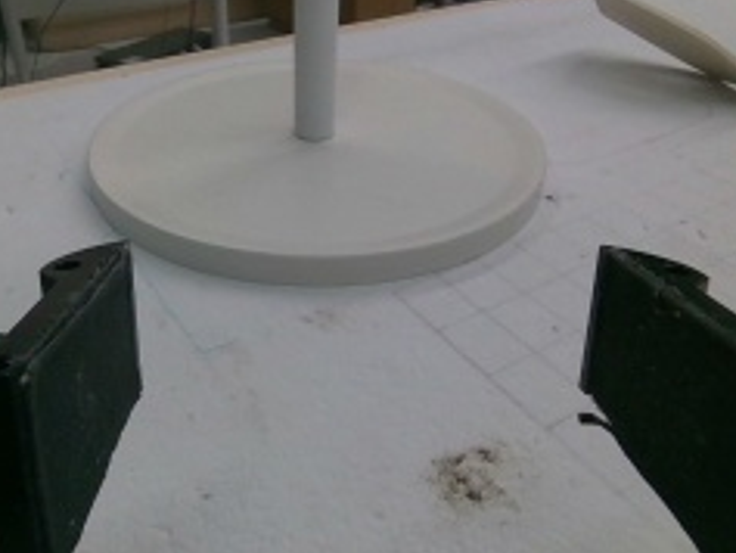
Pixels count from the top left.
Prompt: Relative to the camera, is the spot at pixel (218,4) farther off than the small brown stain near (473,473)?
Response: yes

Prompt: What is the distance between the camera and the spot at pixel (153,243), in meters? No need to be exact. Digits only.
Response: 0.25

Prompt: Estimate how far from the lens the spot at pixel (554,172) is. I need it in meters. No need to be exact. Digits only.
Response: 0.32

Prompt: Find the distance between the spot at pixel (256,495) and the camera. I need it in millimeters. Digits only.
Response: 171

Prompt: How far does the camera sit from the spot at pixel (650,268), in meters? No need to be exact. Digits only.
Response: 0.10

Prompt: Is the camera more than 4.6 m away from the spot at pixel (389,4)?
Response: no

